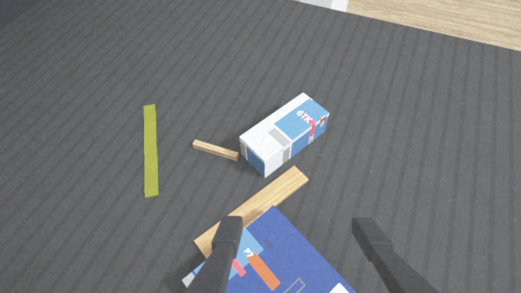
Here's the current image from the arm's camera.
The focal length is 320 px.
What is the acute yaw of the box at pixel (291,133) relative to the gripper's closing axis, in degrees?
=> About 42°
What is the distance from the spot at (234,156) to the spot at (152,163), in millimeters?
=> About 120 mm
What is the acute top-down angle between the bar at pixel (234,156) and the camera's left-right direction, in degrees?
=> About 20°
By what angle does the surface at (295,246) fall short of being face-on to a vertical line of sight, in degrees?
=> About 0°
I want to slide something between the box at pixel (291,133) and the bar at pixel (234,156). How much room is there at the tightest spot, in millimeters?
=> About 5 mm
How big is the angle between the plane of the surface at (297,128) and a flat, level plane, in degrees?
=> About 0°
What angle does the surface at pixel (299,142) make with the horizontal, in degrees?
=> About 90°
